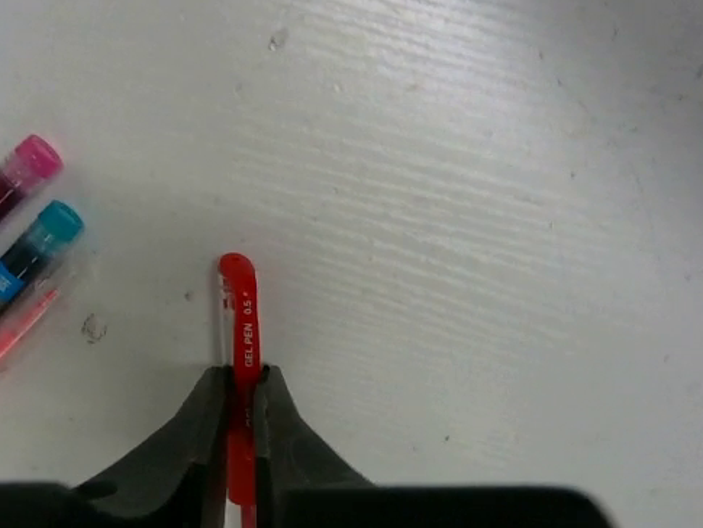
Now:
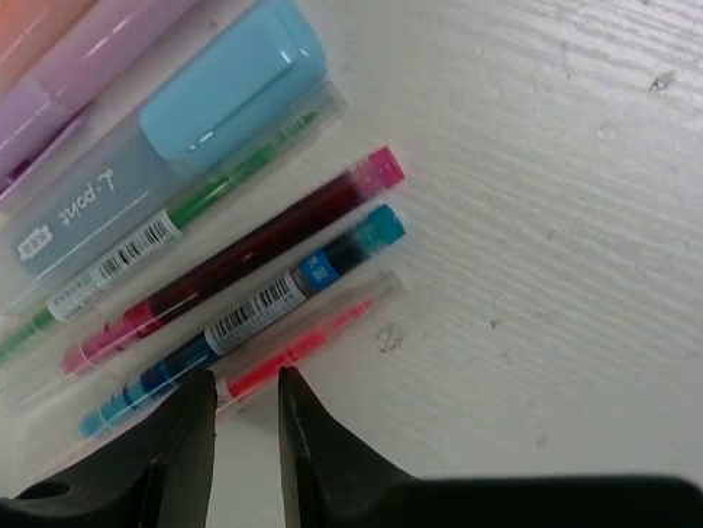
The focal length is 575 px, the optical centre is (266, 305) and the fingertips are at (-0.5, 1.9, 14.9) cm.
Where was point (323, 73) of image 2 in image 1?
out of view
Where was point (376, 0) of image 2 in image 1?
out of view
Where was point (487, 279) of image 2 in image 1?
[171, 254]
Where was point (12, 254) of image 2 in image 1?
out of view
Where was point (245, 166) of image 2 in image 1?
out of view
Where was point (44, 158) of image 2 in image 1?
out of view
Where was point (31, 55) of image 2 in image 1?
out of view
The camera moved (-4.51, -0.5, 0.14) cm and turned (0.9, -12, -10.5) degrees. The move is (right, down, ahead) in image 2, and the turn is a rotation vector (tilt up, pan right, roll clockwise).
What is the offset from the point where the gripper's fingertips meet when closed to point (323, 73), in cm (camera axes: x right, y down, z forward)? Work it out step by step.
Match in image 1: out of view, so can't triangulate
Depth ≈ 13.1 cm
Right of the camera = (x - centre x) * depth / focal length = (323 - 266) * 13.1 / 575 = 1.3 cm
Down from the camera = (y - centre y) * depth / focal length = (73 - 305) * 13.1 / 575 = -5.3 cm
Offset = (right, down, depth) - fingertips = (1.3, -5.3, 13.1) - (-0.5, 1.9, 14.9) = (1.8, -7.2, -1.8) cm
Would the fingertips close on that exact spot? no
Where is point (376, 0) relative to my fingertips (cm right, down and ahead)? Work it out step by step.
Match in image 1: out of view, so can't triangulate
Depth ≈ 13.1 cm
Right of the camera = (x - centre x) * depth / focal length = (376 - 266) * 13.1 / 575 = 2.5 cm
Down from the camera = (y - centre y) * depth / focal length = (0 - 305) * 13.1 / 575 = -6.9 cm
Offset = (right, down, depth) - fingertips = (2.5, -6.9, 13.1) - (-0.5, 1.9, 14.9) = (3.0, -8.8, -1.8) cm
Would the fingertips close on that exact spot? no
